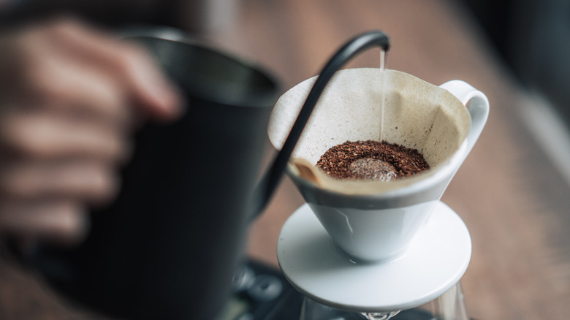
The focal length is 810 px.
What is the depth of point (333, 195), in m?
0.412
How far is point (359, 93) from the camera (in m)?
0.447
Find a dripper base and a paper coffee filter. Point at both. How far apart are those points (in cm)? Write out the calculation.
Dripper base: pixel (375, 277), depth ≈ 45.6 cm
Paper coffee filter: pixel (365, 122), depth ≈ 45.3 cm
Difference across the image ≈ 8.7 cm
Depth difference = 45.6 - 45.3 = 0.3 cm
Distance = sqrt(difference across the image^2 + depth difference^2) = sqrt(8.7^2 + 0.3^2) = 8.7 cm
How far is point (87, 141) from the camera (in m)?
0.435
